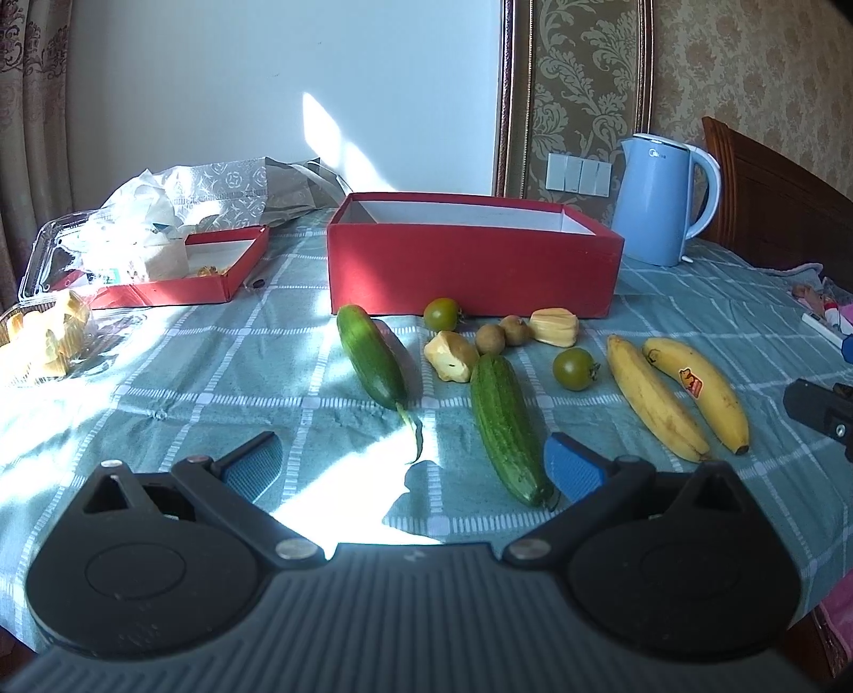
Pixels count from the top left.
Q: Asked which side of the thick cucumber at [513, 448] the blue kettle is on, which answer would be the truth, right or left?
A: right
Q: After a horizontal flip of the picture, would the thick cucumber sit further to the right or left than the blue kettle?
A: right
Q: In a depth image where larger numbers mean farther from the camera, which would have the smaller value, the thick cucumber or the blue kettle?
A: the thick cucumber
